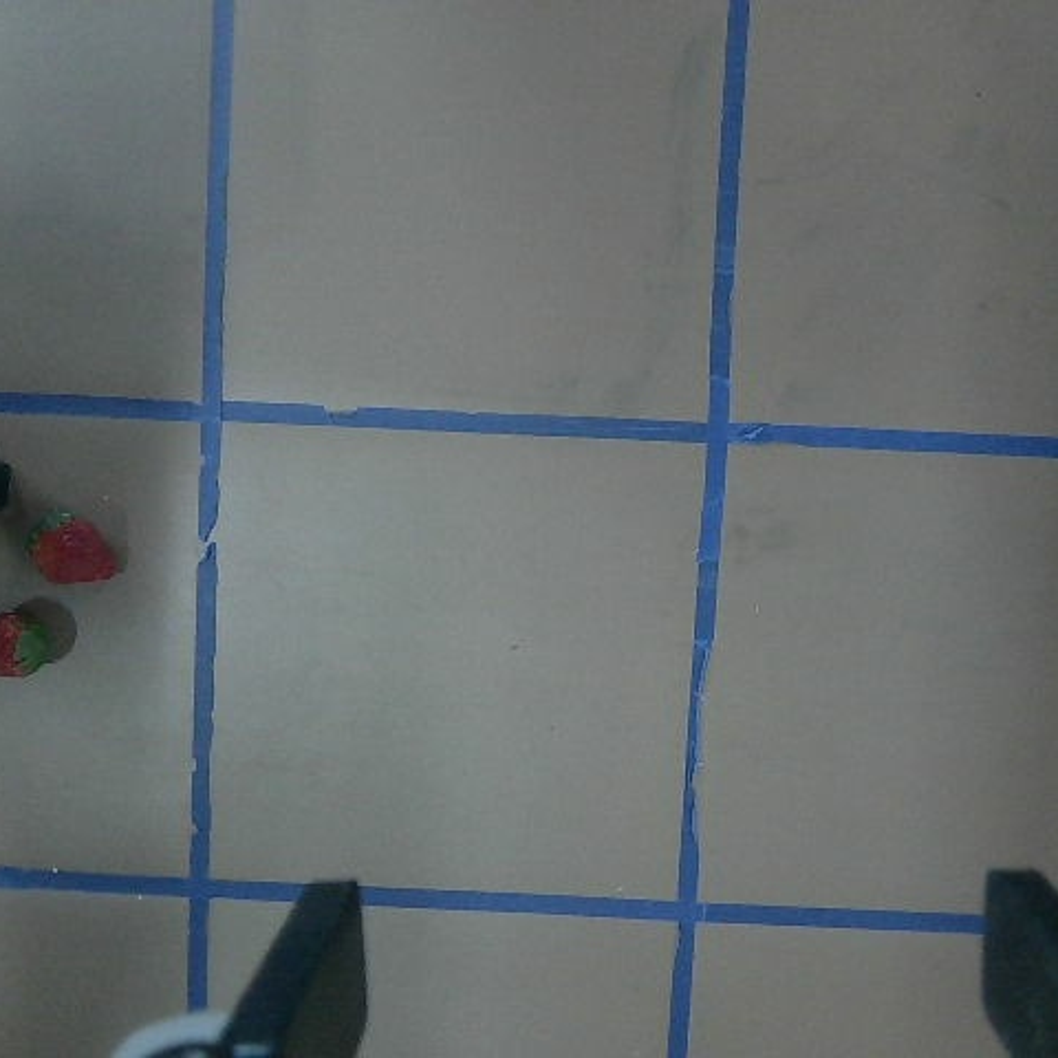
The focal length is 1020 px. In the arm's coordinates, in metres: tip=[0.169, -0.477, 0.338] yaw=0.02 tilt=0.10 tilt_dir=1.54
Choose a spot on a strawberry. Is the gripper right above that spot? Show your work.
Strawberry: pixel (9, 640)
Spot straight below the gripper: (620, 645)
Offset right in the image ≈ -0.282 m
Offset up in the image ≈ 0.014 m
Image right, in the arm's axes = (cos(yaw), sin(yaw)) = (cos(0.02), sin(0.02)) = (1.000, 0.020)
Image up, in the arm's axes = (-sin(yaw), cos(yaw)) = (-0.020, 1.000)
Move = offset right × image right + offset up × image up = -0.282 × (1.000, 0.020) + 0.014 × (-0.020, 1.000) = (-0.282, 0.008) m
Goal = tip + move = (0.169, -0.477) + (-0.282, 0.008) = (-0.113, -0.469) m
Length of the move = √((-0.282)² + 0.008²) = 0.282 m
Lined up (within 0.02 m)? 0.282 ≥ 0.02, so no
